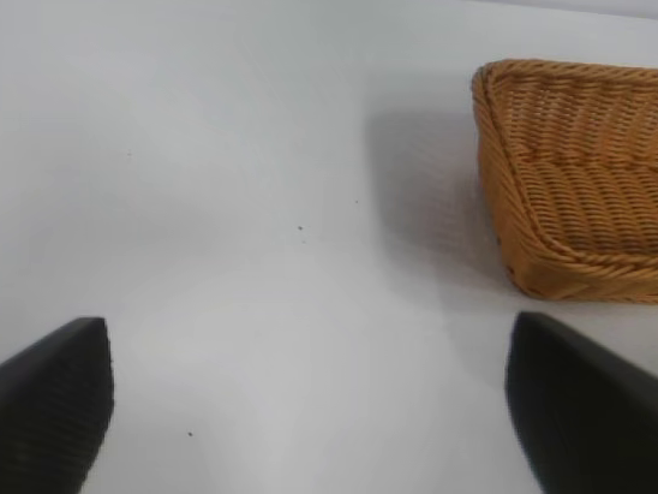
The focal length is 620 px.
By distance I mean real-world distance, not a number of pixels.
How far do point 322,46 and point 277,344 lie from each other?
32.1cm

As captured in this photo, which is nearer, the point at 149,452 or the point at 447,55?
the point at 149,452

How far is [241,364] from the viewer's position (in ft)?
1.269

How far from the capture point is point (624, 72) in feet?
1.578

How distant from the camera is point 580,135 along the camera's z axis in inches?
20.23

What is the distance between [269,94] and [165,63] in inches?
3.87

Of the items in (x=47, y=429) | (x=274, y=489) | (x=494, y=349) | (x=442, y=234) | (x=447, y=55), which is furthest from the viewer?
(x=447, y=55)

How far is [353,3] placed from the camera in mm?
640

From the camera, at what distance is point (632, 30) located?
0.679 m

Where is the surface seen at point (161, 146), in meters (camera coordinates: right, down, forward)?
(-0.133, -0.080, 0.488)

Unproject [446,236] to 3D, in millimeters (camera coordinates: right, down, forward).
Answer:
(89, -8, 472)

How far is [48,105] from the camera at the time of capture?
1.632 ft

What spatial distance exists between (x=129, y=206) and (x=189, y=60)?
0.573 ft

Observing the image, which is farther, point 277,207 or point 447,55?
point 447,55

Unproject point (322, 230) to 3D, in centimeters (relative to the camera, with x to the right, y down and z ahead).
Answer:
(-0.5, -1.3, 45.9)

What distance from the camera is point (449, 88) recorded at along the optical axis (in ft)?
1.904

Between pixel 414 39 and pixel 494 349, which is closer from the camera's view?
pixel 494 349

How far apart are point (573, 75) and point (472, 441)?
0.284 metres

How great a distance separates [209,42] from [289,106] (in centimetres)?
10.9

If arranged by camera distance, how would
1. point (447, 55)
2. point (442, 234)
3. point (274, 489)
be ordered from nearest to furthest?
point (274, 489) < point (442, 234) < point (447, 55)

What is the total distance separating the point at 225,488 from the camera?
343 mm

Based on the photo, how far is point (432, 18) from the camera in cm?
64.4

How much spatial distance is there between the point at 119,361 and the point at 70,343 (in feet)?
0.953
